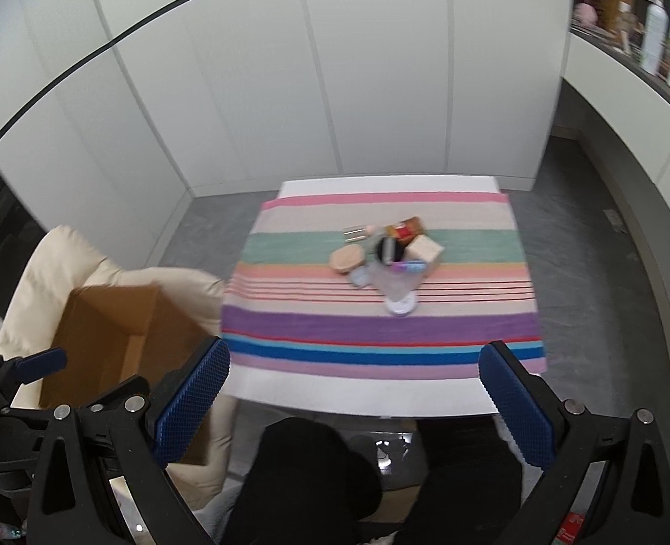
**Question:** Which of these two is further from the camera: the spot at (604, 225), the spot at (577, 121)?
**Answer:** The spot at (577, 121)

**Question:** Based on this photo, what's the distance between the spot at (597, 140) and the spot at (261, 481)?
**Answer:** 2074mm

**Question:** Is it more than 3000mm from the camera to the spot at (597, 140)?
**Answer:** No

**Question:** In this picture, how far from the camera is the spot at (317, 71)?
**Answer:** 893mm

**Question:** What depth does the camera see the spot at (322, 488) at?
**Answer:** 331mm

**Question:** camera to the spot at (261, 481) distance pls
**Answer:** 334mm

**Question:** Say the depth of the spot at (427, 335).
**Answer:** 475mm

